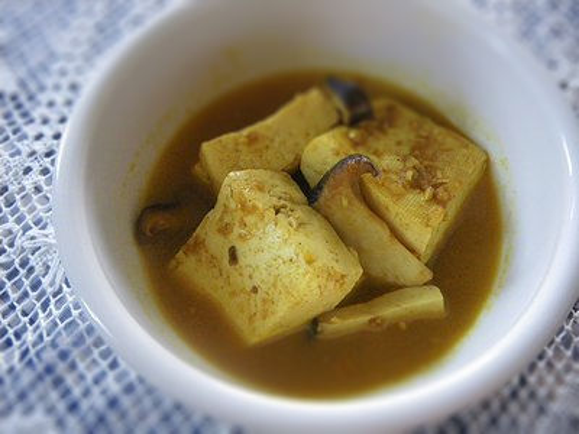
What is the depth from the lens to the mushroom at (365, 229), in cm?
19.4
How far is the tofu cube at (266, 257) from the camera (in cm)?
19.8
